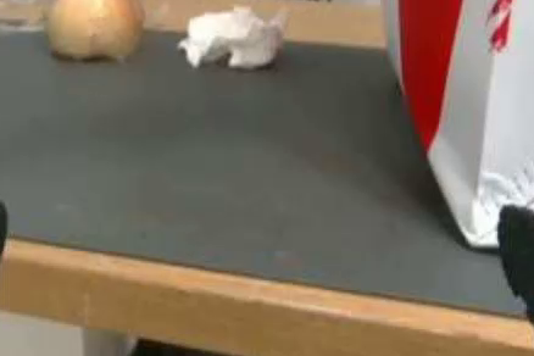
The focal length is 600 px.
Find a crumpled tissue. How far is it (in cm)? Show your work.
Position in the image: (232, 37)
Edge pixels: (182, 39), (282, 39)
Apparent size = 282 - 182 = 100 px
Real size ≈ 9.3 cm
Depth = focal length · real size / apparent size = 600 · 9.3 / 100 = 55.8 cm
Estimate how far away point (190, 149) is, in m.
0.39
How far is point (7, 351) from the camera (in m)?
1.23
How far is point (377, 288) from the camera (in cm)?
26.9
